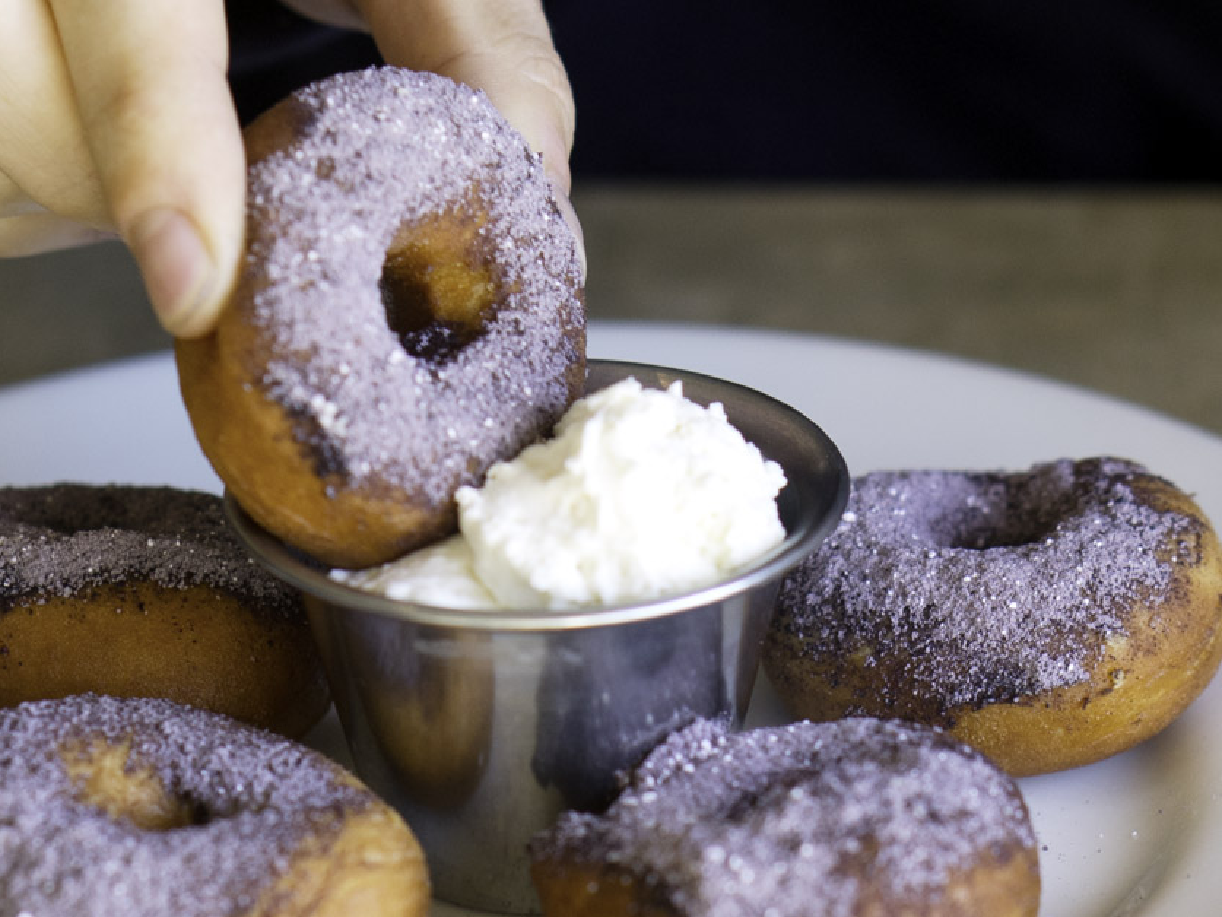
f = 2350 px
I'd like to know the distance between the dollop of cream at <600, 513> and the rim of metal cup at <599, 618>.
=> ~0.4 inches.
What's the distance from my viewpoint to the sugar-coated doughnut at <387, 316>?
=> ~10.2 inches.
Okay, and how long is the dollop of cream at <600, 513>?
=> ~1.9 inches.
